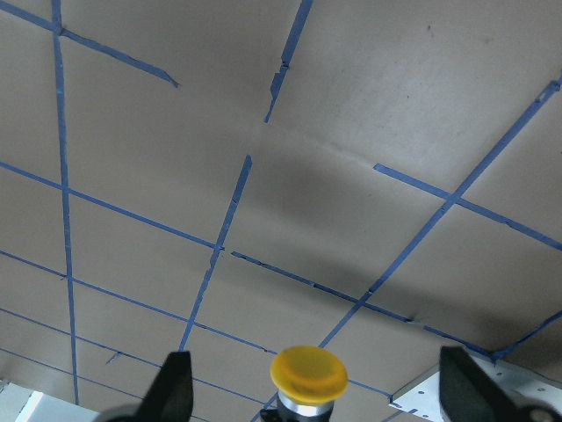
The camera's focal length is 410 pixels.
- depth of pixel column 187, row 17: 0.396 metres
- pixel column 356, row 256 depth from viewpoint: 0.574 metres
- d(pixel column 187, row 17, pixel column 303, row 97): 0.138 metres
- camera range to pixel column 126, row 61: 0.440 metres
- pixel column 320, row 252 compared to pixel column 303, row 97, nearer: Pixel column 303, row 97
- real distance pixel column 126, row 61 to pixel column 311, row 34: 0.205 metres
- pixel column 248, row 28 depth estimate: 0.393 metres
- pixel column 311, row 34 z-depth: 0.386 metres
